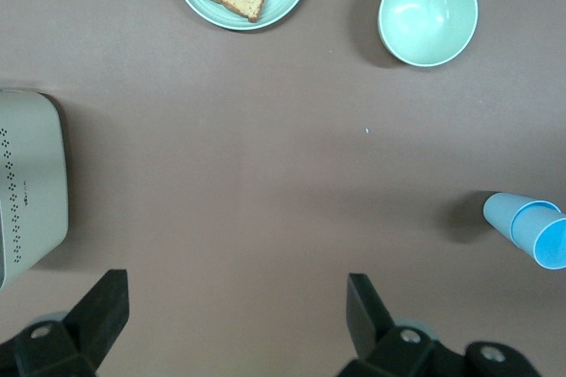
Prompt: Distance the end effector must still advance to come level with the toaster? (in centimetres) Reply in plain English.
Response: Approximately 27.6 cm.

Prompt: Is the toaster leftward or rightward of the gripper? Reply in plain English.
Response: Pretty sure it's left.

